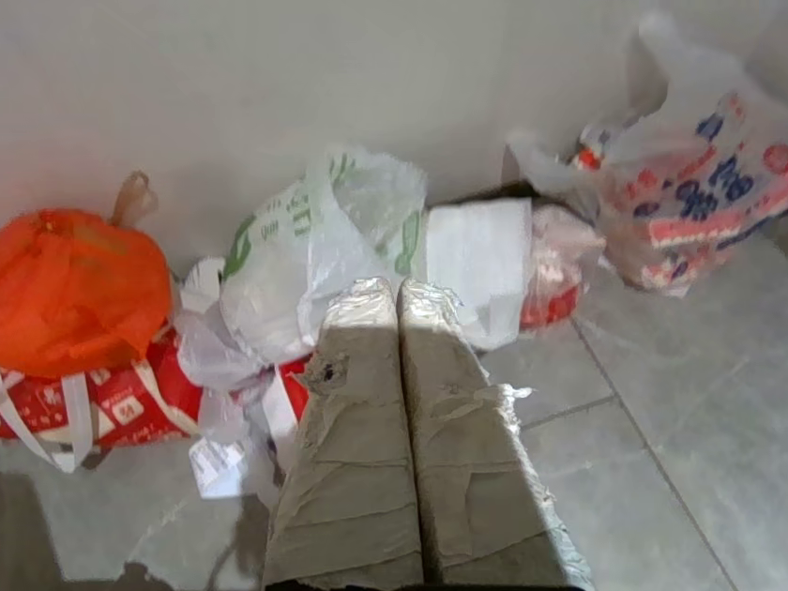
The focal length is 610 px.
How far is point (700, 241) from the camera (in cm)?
82.2
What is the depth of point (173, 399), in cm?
76.7
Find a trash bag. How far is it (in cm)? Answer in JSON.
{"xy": [327, 235], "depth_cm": 66.2}
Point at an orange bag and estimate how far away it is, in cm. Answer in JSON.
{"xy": [49, 304], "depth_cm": 61.8}
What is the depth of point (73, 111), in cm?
64.2
